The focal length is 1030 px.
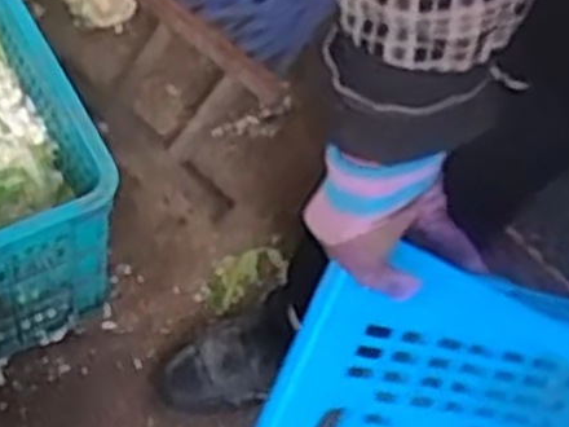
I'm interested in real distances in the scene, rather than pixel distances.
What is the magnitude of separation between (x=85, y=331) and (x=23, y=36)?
360 millimetres

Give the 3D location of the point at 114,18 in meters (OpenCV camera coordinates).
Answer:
(-0.240, -0.273, 1.442)

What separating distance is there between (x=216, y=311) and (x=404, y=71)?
29.40 inches

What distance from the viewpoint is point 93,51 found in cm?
146.0

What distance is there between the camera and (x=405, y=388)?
0.785 meters

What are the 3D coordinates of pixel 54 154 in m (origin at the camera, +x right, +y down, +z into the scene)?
(-0.261, -0.067, 1.151)

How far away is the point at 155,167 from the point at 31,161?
23.9cm

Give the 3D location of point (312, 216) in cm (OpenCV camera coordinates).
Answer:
(1.6, 0.2, 69.0)

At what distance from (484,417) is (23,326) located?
548mm

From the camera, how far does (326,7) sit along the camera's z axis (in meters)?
1.178

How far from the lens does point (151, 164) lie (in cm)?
135.6

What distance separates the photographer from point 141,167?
4.428 ft

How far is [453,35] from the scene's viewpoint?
0.548 metres

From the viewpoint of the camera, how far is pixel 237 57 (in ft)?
3.713

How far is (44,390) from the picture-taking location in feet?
3.893

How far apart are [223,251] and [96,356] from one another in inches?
8.47

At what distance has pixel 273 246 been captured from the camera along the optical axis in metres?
1.328
